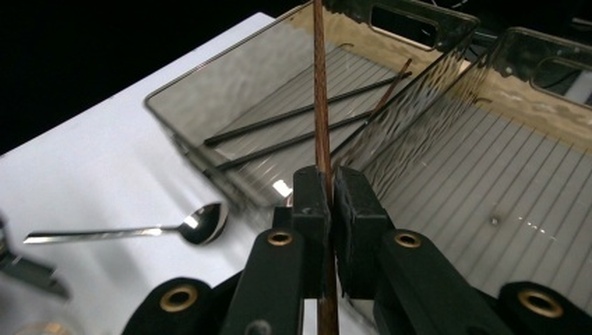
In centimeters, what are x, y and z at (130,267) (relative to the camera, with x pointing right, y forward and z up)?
(-13.3, 24.3, -8.0)

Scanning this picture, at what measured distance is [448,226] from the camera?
0.766ft

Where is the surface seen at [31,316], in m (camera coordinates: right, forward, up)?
(-0.200, 0.229, -0.112)

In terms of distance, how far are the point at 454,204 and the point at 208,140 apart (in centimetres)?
23.2

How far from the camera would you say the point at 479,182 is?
0.833ft

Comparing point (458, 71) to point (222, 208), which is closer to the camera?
point (222, 208)

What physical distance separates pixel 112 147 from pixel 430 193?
32.4 cm

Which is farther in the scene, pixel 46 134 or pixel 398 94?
pixel 46 134

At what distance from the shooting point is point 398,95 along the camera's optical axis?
0.216m

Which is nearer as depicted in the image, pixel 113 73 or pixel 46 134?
pixel 46 134

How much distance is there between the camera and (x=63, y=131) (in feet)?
1.150

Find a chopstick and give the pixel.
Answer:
[321,105]

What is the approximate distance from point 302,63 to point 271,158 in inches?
5.36

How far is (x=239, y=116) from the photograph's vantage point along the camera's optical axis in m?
0.330

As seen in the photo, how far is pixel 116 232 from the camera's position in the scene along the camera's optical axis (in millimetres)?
264

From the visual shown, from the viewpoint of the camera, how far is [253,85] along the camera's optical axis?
32.2 centimetres

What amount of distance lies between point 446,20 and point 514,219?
0.191m

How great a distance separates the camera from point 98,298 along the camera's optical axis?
232mm
